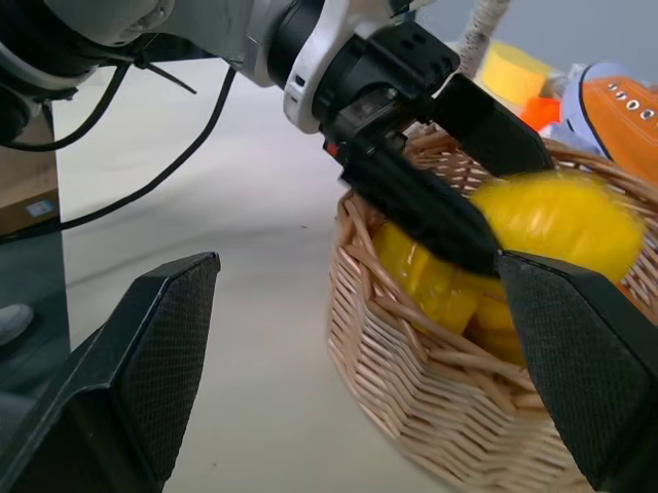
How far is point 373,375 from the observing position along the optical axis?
0.200 metres

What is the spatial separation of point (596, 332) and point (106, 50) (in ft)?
0.715

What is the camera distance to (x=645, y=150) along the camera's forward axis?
35.4 centimetres

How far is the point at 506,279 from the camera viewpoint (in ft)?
0.326

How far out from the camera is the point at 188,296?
8.2 centimetres

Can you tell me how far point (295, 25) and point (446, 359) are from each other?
0.143 metres

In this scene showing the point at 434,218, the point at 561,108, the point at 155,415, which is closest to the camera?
the point at 155,415

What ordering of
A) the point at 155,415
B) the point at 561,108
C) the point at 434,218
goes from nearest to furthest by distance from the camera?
the point at 155,415 < the point at 434,218 < the point at 561,108

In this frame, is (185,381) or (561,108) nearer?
(185,381)

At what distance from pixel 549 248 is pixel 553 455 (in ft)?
0.286

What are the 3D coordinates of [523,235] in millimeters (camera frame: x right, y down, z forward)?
(71, -4, 143)

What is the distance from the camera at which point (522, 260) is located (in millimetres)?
92

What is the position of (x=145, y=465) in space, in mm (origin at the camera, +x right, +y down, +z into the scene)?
(-28, 35, 63)

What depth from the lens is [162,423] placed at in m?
0.067

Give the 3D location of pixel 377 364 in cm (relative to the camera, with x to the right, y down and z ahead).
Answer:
(2.6, 5.7, 19.6)

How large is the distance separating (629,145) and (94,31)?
42.4 cm

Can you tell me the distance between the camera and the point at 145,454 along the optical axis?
0.062 metres

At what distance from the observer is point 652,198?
215 millimetres

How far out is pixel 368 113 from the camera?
0.479ft

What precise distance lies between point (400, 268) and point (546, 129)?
356mm

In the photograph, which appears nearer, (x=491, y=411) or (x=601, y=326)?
(x=601, y=326)

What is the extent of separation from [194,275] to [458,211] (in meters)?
0.091
